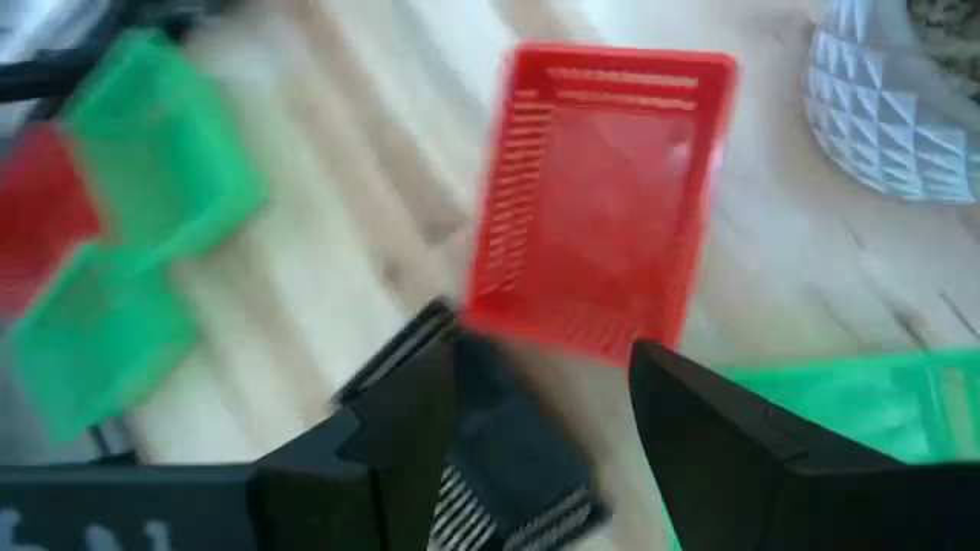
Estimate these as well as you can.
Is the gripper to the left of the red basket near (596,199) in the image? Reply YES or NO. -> YES
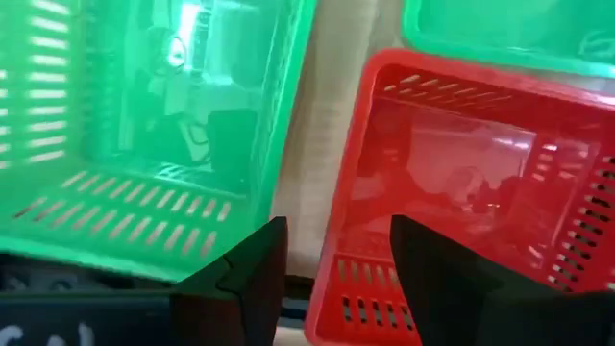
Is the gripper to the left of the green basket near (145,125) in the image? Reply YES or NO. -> NO
